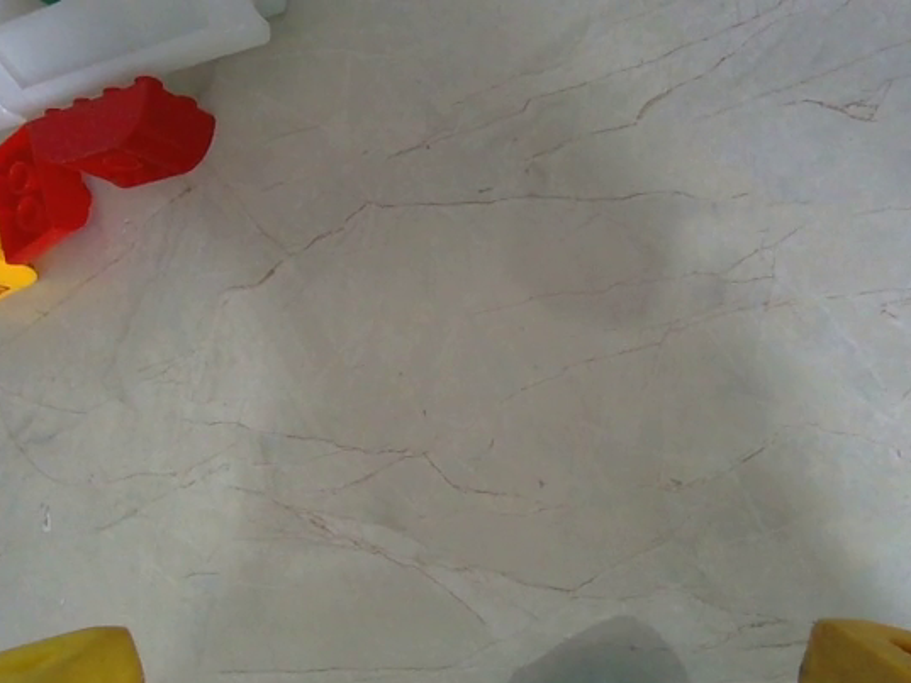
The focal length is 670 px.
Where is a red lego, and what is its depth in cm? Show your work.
Pixel: (139, 134)
Opposite edges: (56, 162), (203, 110)
Span in the image = √((203 - 56)² + (162 - 110)²) = 156 px
Physical span ≈ 5.7 cm
Depth = focal length · physical span / span in the image = 670 · 5.7 / 156 = 24.5 cm
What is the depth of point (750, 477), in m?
0.177
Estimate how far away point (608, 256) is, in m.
0.192
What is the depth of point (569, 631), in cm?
19.7
